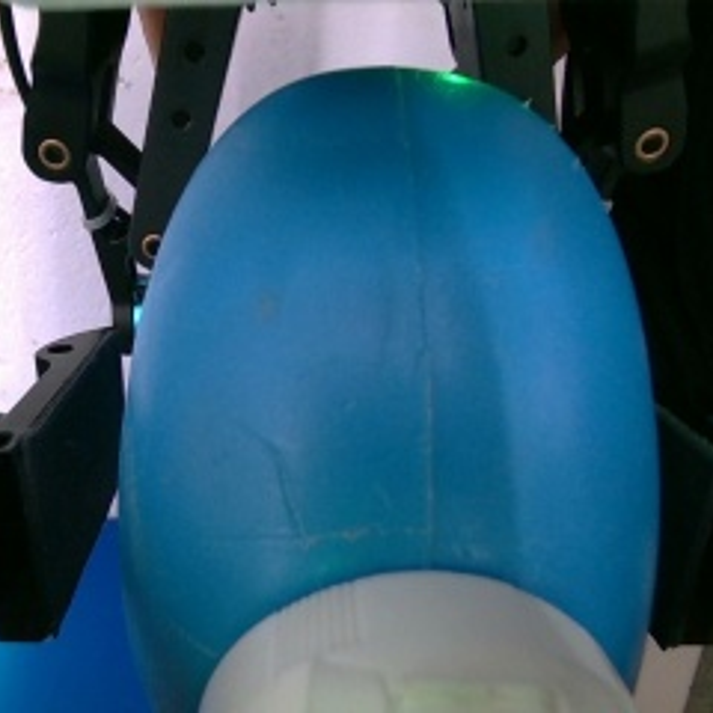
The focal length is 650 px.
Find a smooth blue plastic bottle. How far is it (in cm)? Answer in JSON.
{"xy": [390, 423], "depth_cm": 5.9}
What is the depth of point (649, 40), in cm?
8.0
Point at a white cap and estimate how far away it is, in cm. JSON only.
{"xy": [405, 643], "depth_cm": 4.9}
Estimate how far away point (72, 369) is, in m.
0.094
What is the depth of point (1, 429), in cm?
7.9
